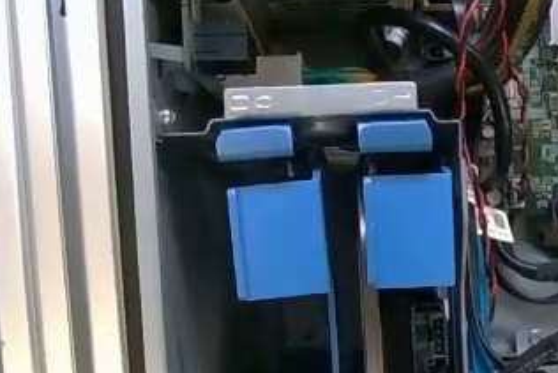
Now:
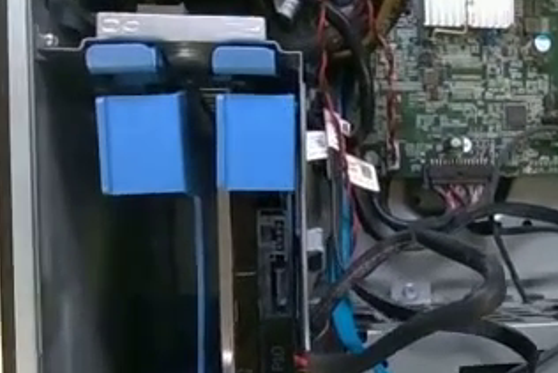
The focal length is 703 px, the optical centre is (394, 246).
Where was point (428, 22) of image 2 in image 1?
[553, 41]
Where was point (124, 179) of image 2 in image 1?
[261, 284]
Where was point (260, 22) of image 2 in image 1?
[410, 87]
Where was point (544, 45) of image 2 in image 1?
out of view
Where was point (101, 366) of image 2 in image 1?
out of view
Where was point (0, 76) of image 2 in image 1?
[121, 175]
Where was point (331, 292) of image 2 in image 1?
out of view
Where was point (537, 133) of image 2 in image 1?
out of view
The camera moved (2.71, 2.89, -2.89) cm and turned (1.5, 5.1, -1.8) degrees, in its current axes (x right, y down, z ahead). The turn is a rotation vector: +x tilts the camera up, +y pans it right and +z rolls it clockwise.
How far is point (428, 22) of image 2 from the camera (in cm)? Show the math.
In image 1: (553, 41)
Lens distortion: small
Corrected for the turn = (553, 41) rotated by (-1.5, -5.1, 1.8) degrees = (493, 68)
Disparity in x = 493 - 428 = 65 px
Pixels from centre = 493 - 394 = 99 px
Depth = (focal length * move right - pixels from centre * move ahead) / disparity = (703 * 2.71 - 99 * (-2.89)) / 65 = (1905.13 - (-286.11)) / 65 = 2191.24 / 65 = 33.7 cm
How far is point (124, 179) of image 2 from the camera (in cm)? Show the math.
In image 1: (261, 284)
Lens distortion: small
Corrected for the turn = (261, 284) rotated by (-1.5, -5.1, 1.8) degrees = (193, 298)
Disparity in y = 298 - 179 = 119 px
Pixels from centre = 298 - 246 = 52 px
Depth = (focal length * move down - pixels from centre * move ahead) / disparity = (703 * 2.89 - 52 * (-2.89)) / 119 = (2031.67 - (-150.28)) / 119 = 2181.95 / 119 = 18.3 cm
